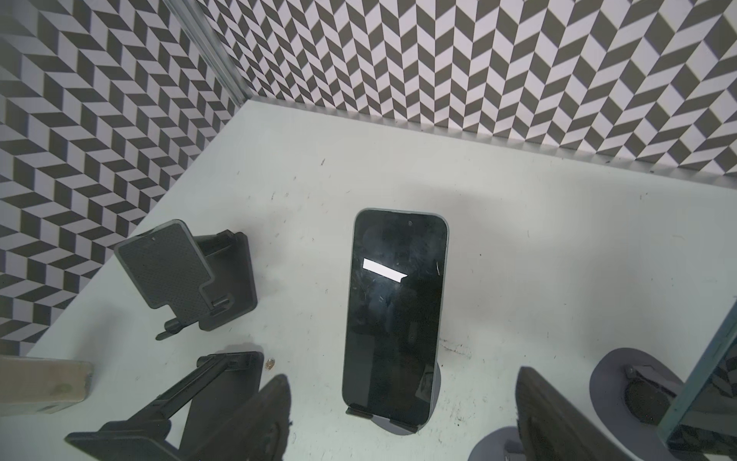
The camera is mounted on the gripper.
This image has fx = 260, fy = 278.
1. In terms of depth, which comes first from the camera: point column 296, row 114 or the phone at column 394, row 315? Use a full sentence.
In the comparison between point column 296, row 114 and the phone at column 394, row 315, the closer to the camera is the phone at column 394, row 315.
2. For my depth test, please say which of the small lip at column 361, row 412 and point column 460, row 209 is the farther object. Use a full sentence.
Of the two, the small lip at column 361, row 412 and point column 460, row 209, the farther is point column 460, row 209.
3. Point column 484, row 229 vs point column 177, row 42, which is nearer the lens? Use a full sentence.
Checking point column 484, row 229 against point column 177, row 42, the one with less depth is point column 484, row 229.
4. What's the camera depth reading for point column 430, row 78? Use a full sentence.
Relative to the camera, point column 430, row 78 sits at a depth of 14.6 in.
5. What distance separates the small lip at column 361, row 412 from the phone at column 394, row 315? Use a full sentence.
The segment joining the small lip at column 361, row 412 and the phone at column 394, row 315 has a length of 3.0 in.
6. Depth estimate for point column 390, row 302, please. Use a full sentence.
The distance between the lens and point column 390, row 302 is 7.5 in.
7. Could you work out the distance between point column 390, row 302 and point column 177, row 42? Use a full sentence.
The distance from point column 390, row 302 to point column 177, row 42 is 23.0 in.
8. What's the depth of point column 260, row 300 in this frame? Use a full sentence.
In camera coordinates, point column 260, row 300 has a depth of 12.7 in.
